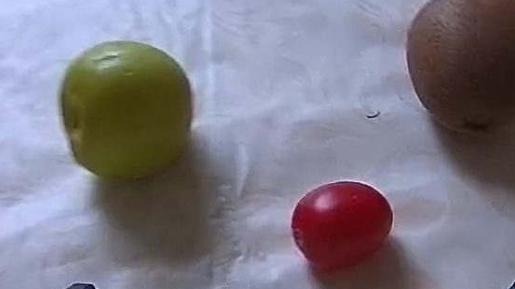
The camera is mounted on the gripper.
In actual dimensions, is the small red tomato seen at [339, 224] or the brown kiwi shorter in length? small red tomato
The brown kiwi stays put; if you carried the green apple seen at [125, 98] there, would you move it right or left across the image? right
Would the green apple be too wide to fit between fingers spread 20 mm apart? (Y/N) Y.
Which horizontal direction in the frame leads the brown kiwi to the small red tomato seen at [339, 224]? left
